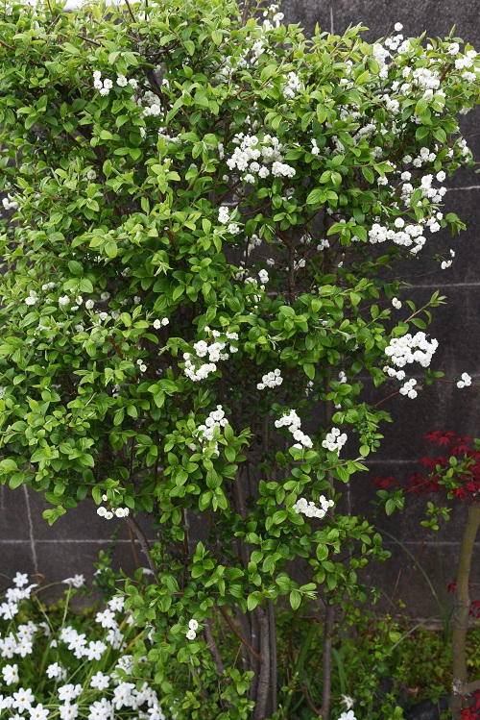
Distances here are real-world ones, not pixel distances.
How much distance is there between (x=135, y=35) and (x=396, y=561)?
248cm

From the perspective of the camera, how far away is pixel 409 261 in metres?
2.90

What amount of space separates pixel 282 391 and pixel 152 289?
1.93 feet

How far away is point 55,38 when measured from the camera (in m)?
1.94

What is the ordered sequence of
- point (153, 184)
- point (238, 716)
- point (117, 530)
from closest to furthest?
point (153, 184)
point (238, 716)
point (117, 530)

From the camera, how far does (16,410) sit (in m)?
1.90

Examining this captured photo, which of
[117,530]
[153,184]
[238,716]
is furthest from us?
[117,530]

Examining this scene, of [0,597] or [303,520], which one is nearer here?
[303,520]

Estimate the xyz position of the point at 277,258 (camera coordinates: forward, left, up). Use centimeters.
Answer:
(257, -15, 40)

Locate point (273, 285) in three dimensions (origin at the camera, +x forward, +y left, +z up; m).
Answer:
(2.21, -0.11, 0.25)

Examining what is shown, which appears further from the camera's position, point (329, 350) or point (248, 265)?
point (248, 265)

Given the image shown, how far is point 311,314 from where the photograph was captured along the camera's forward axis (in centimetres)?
196

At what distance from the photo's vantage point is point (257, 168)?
194cm

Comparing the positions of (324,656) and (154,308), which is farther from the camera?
(324,656)

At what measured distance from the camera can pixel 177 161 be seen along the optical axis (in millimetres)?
2107

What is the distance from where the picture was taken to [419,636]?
3.10 m

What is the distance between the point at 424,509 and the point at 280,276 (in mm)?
1387

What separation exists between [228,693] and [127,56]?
6.66ft

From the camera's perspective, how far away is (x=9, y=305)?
2.08 meters

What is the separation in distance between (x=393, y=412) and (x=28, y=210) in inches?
71.2

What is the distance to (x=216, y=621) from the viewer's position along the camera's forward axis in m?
2.95

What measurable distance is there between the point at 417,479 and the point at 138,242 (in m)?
1.60

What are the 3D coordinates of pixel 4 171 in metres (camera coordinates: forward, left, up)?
(2.22, 0.79, 0.63)
